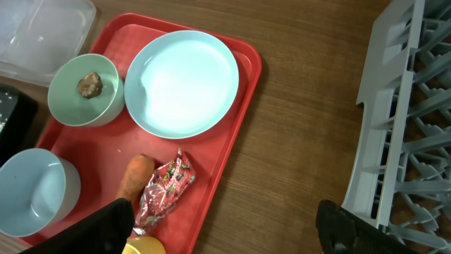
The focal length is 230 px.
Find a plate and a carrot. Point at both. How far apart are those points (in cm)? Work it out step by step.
Plate: at (182, 80), depth ≈ 37.8 cm
Carrot: at (139, 169), depth ≈ 31.2 cm
Offset across the image ≈ 14.2 cm
Depth offset = 37.8 − 31.2 = 6.6 cm
Total distance = √(offset across the image² + depth offset²) = √(14.2² + 6.6²) = 15.7 cm
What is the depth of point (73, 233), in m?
0.063
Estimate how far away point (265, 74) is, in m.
0.369
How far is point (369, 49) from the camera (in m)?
0.351
